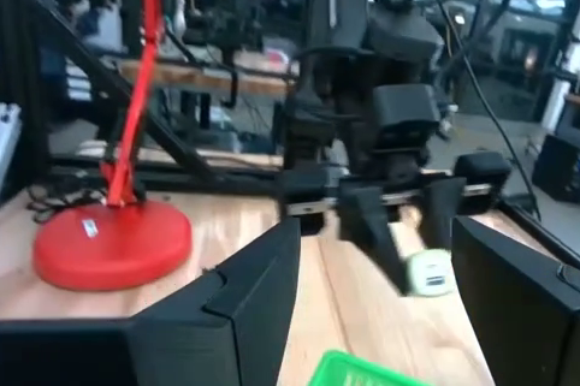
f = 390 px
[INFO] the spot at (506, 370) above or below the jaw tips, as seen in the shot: below
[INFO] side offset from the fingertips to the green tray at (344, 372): left by 1.3 cm
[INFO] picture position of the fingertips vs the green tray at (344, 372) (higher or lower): higher
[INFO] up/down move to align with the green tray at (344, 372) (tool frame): down by 16.5 cm
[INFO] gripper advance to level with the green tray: 10.4 cm
